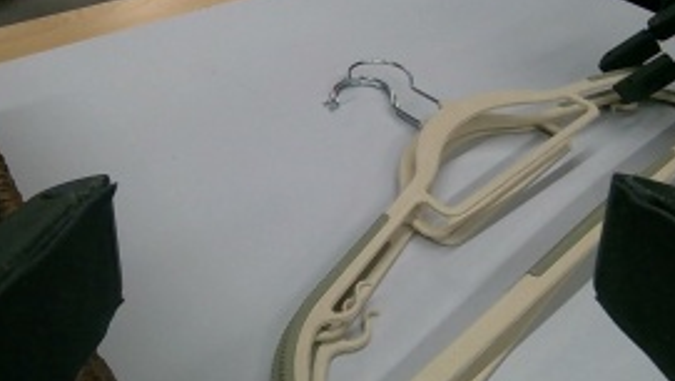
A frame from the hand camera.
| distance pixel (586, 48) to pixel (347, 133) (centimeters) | 27 |
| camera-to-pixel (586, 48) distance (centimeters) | 50 |
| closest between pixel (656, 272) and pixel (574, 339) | pixel (656, 272) |
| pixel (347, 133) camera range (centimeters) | 38 |
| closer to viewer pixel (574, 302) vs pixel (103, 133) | pixel (574, 302) |
